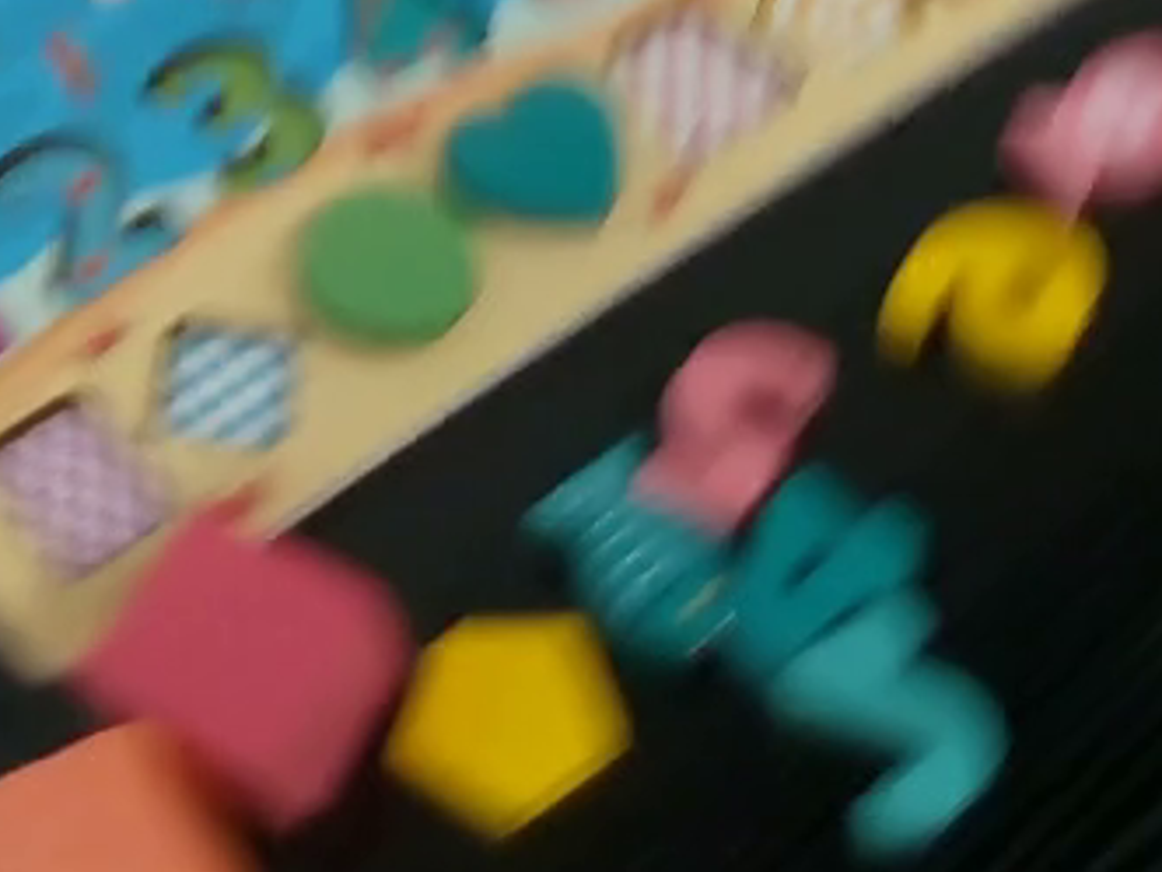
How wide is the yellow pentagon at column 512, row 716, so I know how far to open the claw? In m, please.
0.039 m
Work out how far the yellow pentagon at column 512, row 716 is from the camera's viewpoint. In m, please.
0.364 m
